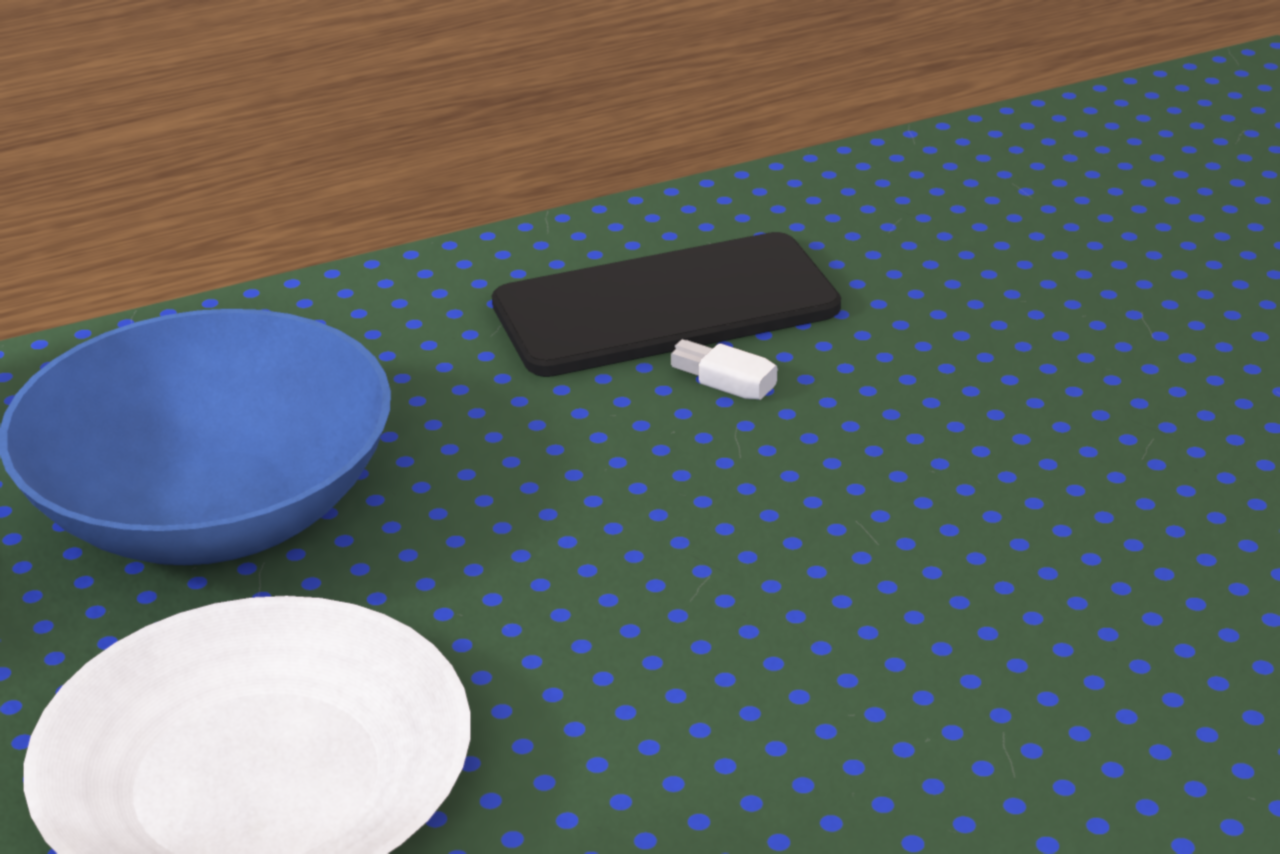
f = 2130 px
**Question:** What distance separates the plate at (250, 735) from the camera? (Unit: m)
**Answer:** 0.705 meters

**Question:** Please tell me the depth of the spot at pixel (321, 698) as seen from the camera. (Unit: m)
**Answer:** 0.719 meters

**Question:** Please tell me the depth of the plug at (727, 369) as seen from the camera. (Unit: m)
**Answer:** 0.865 meters

